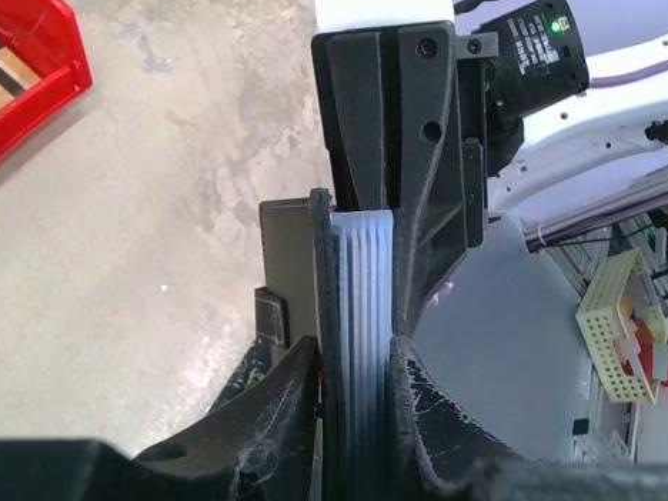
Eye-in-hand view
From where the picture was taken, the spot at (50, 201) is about 457mm away.
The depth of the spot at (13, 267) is 425mm.
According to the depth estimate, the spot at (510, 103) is 302mm from the camera.
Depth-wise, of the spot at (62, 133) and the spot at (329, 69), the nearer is the spot at (329, 69).
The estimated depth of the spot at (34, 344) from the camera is 417mm.
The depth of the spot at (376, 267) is 113mm.
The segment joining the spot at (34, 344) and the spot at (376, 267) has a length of 382mm.
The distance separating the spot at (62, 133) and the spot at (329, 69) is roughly 335mm.
